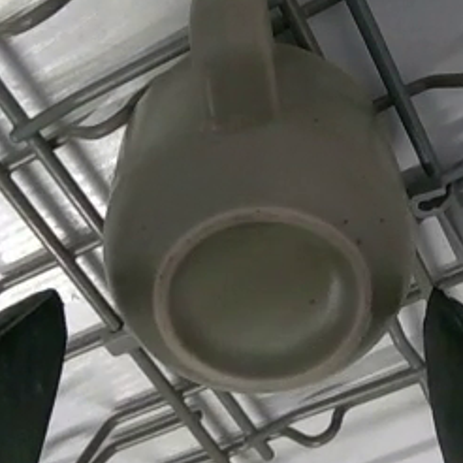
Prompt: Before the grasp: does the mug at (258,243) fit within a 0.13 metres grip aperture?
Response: yes

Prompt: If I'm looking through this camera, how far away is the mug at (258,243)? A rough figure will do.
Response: ~0.13 metres

